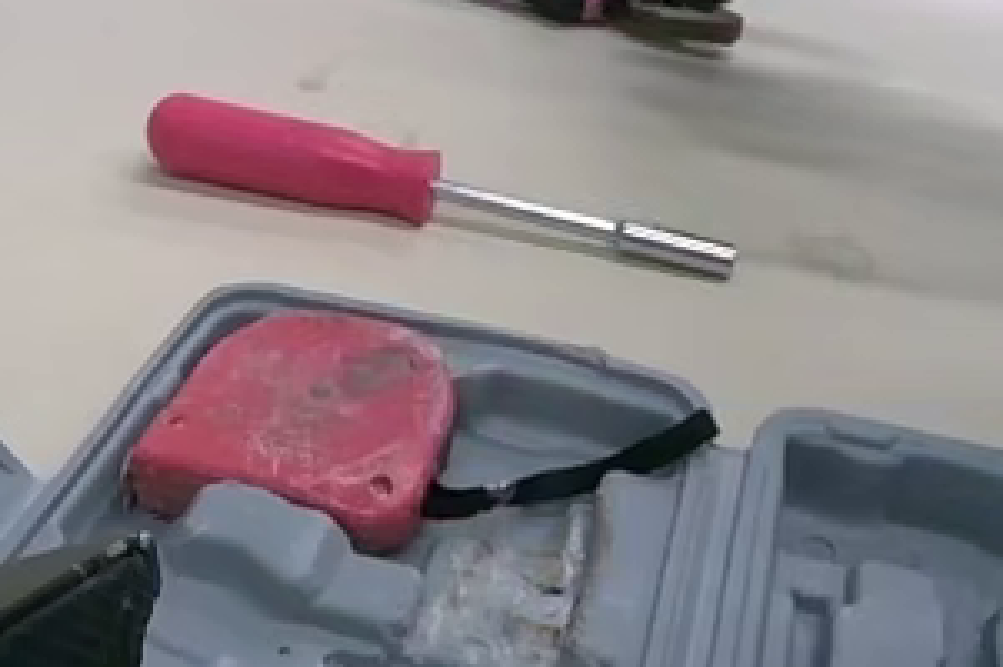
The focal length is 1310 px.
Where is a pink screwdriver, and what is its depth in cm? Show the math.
Pixel: (214, 145)
Edge pixels: (149, 128), (735, 255)
Size in pixels = √((735 − 149)² + (255 − 128)²) = 600 px
Physical size ≈ 17.2 cm
Depth = focal length × physical size ÷ size in pixels = 1310 × 17.2 ÷ 600 = 37.6 cm
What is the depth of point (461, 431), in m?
0.294
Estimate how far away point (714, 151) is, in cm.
42.9
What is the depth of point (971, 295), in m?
0.375
